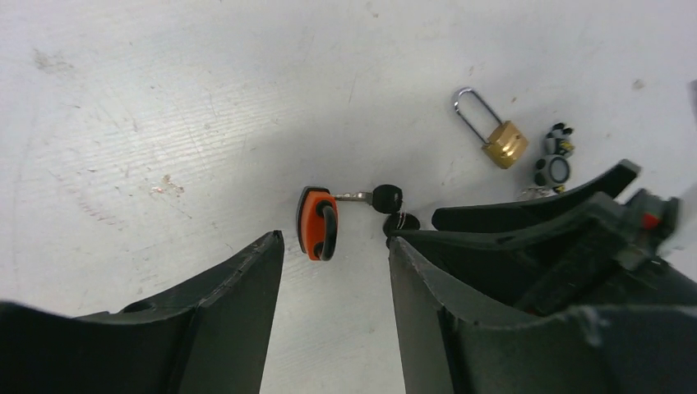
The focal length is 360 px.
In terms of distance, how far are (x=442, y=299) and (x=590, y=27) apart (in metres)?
0.332

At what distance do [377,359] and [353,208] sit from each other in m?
0.131

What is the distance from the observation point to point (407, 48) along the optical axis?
26.2 centimetres

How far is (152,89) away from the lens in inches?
8.86

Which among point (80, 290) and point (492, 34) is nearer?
point (80, 290)

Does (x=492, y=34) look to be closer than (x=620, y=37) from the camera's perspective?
Yes

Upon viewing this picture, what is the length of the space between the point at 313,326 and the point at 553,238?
7.46 inches

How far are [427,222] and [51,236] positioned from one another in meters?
0.261

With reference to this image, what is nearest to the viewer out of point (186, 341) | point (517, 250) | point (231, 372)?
point (186, 341)

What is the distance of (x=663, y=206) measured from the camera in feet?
0.476

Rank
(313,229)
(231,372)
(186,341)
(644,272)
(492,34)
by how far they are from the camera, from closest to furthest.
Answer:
(186,341) < (231,372) < (644,272) < (313,229) < (492,34)

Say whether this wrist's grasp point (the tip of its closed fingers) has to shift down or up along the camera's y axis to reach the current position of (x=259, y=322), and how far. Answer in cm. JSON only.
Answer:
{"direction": "down", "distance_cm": 2.2}

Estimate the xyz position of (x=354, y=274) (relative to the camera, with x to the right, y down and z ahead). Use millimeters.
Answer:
(6, 57, 279)

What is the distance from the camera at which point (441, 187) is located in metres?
0.286

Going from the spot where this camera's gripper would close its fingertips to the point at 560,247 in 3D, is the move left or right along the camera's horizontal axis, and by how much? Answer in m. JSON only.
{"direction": "right", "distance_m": 0.095}

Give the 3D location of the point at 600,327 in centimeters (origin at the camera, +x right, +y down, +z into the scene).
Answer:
(2.3, 1.1, 3.2)

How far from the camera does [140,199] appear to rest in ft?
0.764

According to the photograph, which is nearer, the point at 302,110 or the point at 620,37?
the point at 302,110

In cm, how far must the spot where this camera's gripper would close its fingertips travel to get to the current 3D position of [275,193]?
11.6

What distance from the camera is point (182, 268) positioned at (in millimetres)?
246

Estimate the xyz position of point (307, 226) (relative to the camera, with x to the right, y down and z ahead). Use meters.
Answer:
(-0.024, 0.016, 0.221)

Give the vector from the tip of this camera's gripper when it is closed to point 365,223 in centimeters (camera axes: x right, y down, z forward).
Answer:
(2.0, 0.0, 12.5)

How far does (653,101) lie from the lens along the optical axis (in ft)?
1.070

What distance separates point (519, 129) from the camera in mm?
295

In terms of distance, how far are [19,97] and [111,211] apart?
3.24 inches

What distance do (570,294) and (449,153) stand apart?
0.525 feet

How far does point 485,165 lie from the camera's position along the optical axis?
29.3 cm
